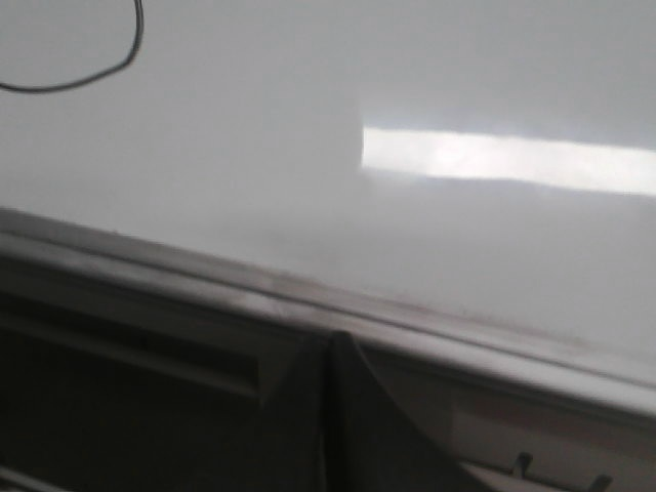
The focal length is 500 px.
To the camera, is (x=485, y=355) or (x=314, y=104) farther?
(x=314, y=104)

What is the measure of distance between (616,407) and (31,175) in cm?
24.1

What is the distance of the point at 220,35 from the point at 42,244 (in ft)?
0.38

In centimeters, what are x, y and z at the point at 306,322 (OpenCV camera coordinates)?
(-0.9, 3.1, 18.1)

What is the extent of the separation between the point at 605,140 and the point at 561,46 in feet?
0.14

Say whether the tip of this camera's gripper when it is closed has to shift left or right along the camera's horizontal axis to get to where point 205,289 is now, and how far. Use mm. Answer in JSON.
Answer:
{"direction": "left", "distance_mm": 49}

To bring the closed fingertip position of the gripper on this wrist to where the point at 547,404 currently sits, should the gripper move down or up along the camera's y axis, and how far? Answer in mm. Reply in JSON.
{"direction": "down", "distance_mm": 29}

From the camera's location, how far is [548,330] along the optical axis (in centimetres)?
17.1

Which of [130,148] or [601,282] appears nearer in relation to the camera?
[601,282]

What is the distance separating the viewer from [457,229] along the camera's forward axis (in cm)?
18.6

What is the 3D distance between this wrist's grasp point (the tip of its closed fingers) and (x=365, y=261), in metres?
0.07

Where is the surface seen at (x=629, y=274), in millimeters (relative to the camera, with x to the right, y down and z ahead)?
(102, 13, 173)

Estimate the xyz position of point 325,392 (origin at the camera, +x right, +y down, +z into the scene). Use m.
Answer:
(-0.001, 0.028, 0.089)

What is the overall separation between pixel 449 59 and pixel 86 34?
167mm

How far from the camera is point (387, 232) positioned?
0.621 ft

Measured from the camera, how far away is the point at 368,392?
0.09 m

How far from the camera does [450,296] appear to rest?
179 millimetres

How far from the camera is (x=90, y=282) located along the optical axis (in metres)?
0.21

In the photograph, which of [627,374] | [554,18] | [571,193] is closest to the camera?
[627,374]

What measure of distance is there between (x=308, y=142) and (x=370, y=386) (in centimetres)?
13.4

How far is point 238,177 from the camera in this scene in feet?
0.67

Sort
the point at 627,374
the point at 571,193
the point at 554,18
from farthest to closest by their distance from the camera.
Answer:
1. the point at 554,18
2. the point at 571,193
3. the point at 627,374

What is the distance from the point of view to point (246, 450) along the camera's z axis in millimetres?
71

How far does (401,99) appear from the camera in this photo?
0.670ft

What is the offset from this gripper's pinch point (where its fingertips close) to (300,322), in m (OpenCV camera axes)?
(-0.012, 0.000, 0.064)
